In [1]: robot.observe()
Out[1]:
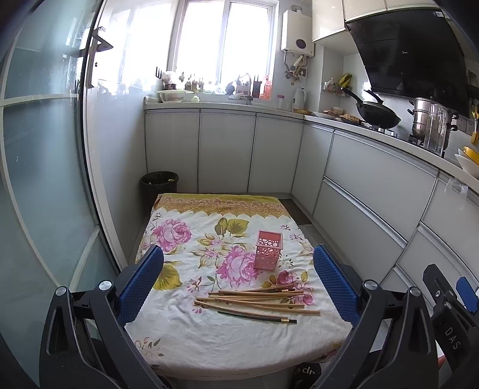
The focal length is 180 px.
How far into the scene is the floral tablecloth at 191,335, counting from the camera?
31.9 cm

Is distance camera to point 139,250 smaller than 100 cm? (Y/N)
Y

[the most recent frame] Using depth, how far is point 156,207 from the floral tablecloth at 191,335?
61.7 cm

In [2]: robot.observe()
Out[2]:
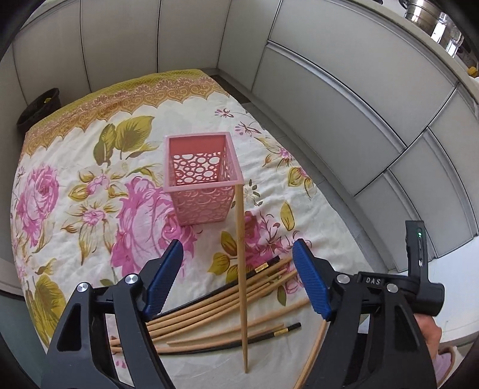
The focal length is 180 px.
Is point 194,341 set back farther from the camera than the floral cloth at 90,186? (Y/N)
N

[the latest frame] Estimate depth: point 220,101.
41.0 cm

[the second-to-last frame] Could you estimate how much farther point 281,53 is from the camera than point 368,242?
72.7 cm

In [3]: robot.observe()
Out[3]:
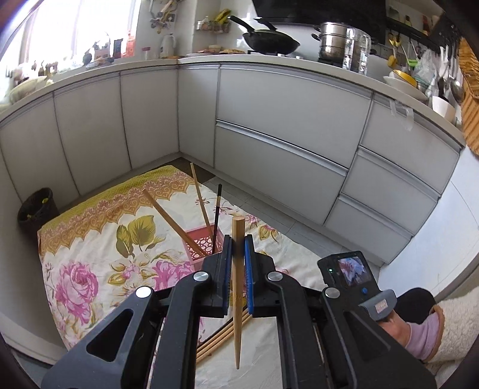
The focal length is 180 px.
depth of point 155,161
121.9 cm

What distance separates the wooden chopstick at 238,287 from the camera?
13.8 cm

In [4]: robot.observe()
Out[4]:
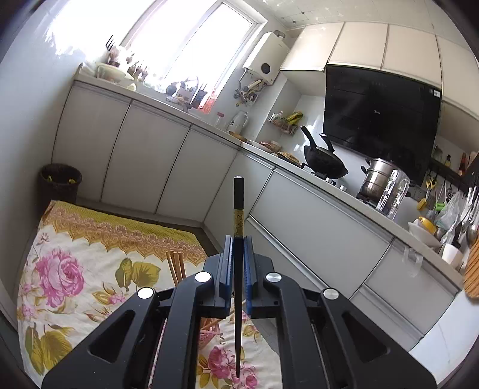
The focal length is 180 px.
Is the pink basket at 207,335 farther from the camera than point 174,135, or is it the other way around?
Point 174,135

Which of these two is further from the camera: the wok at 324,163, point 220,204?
Point 220,204

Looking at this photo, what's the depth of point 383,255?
52.2 cm

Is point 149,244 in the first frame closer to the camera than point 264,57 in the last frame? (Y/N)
Y

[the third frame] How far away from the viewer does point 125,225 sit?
44.7 cm

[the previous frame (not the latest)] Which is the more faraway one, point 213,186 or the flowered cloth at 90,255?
Point 213,186

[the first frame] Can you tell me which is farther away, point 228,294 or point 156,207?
Point 156,207

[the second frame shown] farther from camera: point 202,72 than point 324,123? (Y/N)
N

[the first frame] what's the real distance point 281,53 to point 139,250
206.9 cm

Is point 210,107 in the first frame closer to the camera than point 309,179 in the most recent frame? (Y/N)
N

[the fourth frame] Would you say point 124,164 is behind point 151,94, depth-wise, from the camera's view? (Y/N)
N

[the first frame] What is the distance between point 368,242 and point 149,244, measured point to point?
98.5 cm

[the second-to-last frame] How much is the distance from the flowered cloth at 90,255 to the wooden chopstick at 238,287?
44.3 cm

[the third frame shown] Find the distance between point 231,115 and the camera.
89.6 cm

